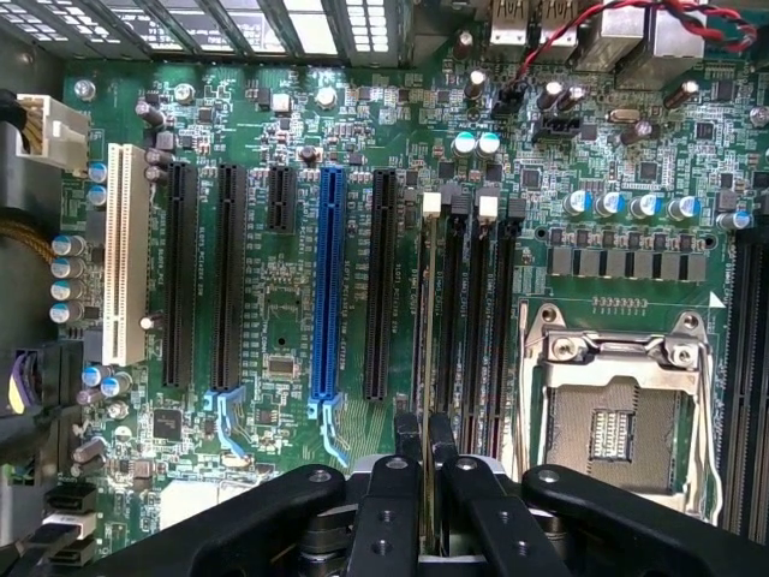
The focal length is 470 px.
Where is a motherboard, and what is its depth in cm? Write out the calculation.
Pixel: (369, 247)
Edge pixels: (55, 310), (732, 278)
Size in the image = √((732 − 55)² + (310 − 278)²) = 678 px
True size ≈ 27.1 cm
Depth = focal length × true size ÷ size in the image = 470 × 27.1 ÷ 678 = 18.8 cm
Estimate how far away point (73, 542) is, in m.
0.196
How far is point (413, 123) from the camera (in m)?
0.189
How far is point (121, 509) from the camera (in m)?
0.200
